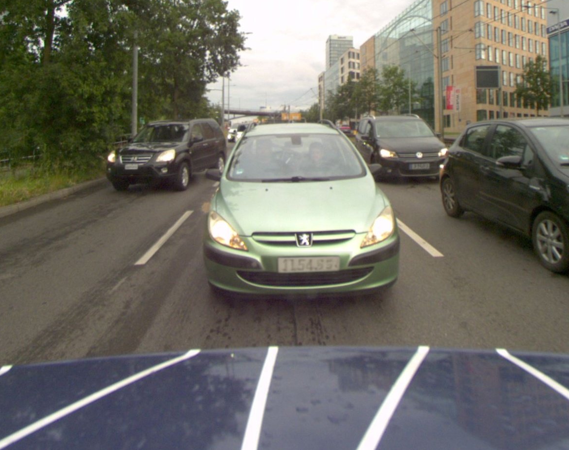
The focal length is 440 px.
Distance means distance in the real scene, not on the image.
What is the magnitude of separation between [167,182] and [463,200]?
6145 mm

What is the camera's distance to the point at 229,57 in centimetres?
2575

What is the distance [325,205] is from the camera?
4.06m

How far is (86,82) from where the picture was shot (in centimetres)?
1052

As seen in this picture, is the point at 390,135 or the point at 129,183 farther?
the point at 390,135

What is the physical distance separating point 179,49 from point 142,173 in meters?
19.3

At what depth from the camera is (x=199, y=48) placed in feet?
84.9

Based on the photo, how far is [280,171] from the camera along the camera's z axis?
651cm

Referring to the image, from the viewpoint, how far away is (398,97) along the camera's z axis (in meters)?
74.1

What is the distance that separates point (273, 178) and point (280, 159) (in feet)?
3.04

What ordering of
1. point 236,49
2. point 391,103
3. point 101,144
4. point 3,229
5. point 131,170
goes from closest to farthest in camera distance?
1. point 3,229
2. point 131,170
3. point 101,144
4. point 236,49
5. point 391,103

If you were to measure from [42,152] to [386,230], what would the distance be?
31.3ft

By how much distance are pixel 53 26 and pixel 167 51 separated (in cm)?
1344

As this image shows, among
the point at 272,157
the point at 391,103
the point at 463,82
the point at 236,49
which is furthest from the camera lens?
the point at 391,103

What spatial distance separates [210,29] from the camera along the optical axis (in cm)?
2520

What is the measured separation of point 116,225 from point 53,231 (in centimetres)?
95

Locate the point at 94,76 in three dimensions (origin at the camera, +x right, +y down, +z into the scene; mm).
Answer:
(-4944, -3807, 10917)

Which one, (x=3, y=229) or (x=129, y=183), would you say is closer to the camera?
(x=3, y=229)

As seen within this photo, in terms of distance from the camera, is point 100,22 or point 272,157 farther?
point 100,22

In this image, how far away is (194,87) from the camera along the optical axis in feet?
86.0

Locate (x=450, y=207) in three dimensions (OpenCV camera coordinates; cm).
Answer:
(249, -30, 681)

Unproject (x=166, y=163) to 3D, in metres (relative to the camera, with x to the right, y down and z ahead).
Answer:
(-2.62, -1.37, 9.78)

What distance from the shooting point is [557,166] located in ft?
18.7
